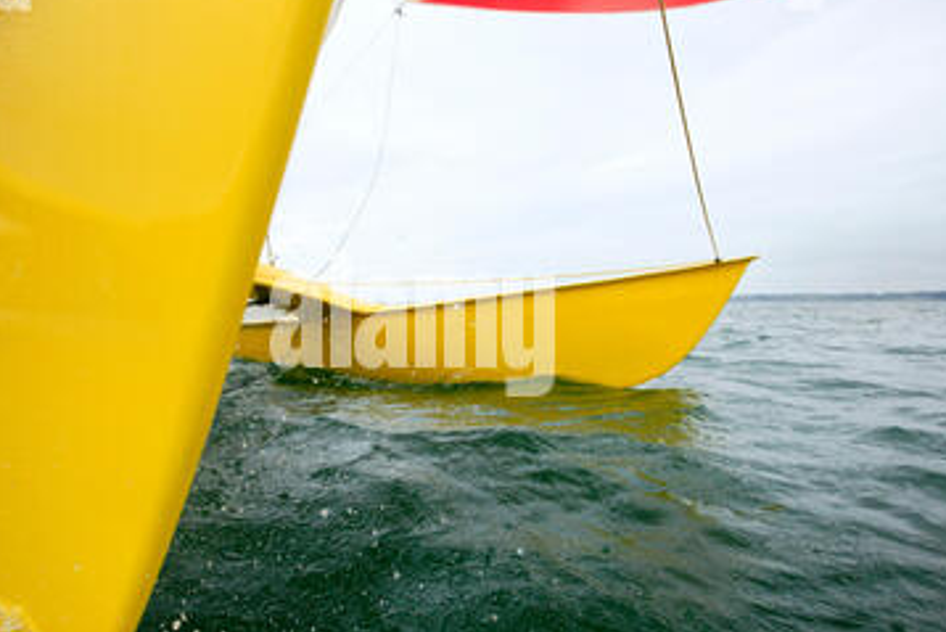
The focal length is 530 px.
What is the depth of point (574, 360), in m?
4.436
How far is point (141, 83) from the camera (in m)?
1.692
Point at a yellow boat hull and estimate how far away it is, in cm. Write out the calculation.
Position in the image: (506, 334)
Opposite edges: (236, 350), (722, 308)
Size in the image = sqrt((722 - 236)**2 + (350 - 308)**2) = 488 px
Real size ~ 400.0 cm
Depth = focal length * real size / size in the image = 530 * 400.0 / 488 = 434.4 cm
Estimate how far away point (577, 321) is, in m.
4.245
